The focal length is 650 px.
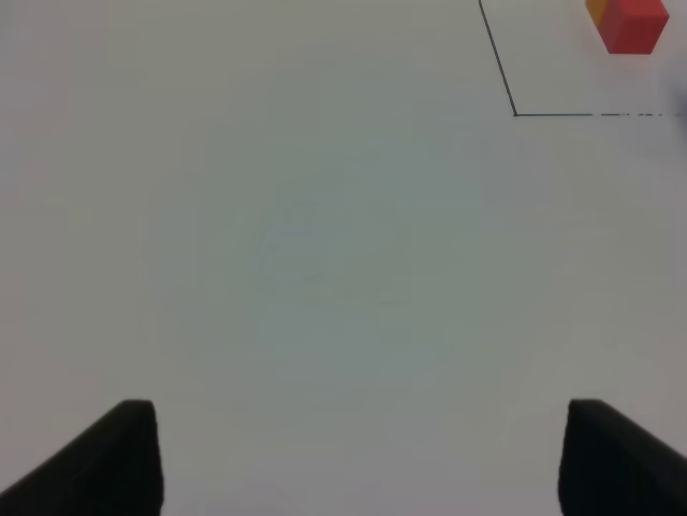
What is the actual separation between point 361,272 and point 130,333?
0.480 feet

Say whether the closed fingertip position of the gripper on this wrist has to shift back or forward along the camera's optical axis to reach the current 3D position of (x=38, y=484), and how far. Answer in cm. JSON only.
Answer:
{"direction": "back", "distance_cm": 3.0}

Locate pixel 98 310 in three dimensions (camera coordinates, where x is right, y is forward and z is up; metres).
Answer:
(-0.151, 0.395, -0.029)

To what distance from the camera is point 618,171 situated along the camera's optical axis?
49.3 centimetres

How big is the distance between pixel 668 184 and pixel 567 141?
3.12 inches

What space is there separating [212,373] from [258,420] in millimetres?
40

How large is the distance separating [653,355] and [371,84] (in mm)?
298

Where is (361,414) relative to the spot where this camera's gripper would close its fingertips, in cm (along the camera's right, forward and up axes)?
(0.3, 24.0, -5.5)

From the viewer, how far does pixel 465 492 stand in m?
0.341

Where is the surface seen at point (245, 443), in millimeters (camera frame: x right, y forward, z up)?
(-56, 350, -97)

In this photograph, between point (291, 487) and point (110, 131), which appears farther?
point (110, 131)

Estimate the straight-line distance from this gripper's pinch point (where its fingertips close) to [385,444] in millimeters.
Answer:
241

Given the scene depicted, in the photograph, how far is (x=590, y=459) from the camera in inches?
4.13

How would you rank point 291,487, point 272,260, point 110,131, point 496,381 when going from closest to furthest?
point 291,487, point 496,381, point 272,260, point 110,131

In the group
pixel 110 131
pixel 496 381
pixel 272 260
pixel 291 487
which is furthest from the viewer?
pixel 110 131

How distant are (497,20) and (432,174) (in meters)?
0.213

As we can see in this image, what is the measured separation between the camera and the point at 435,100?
0.532 m

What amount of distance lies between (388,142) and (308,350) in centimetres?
19.1

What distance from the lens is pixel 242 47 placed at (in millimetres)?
559

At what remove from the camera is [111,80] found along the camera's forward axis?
0.524 metres

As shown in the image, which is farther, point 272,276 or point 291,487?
point 272,276

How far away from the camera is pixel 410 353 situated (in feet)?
1.278

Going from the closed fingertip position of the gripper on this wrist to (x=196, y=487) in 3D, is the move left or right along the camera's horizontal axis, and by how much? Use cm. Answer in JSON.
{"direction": "left", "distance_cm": 8.1}

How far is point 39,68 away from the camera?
527mm

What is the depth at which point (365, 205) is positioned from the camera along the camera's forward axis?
0.459 metres

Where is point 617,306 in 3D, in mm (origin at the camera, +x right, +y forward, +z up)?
(171, 418, -29)
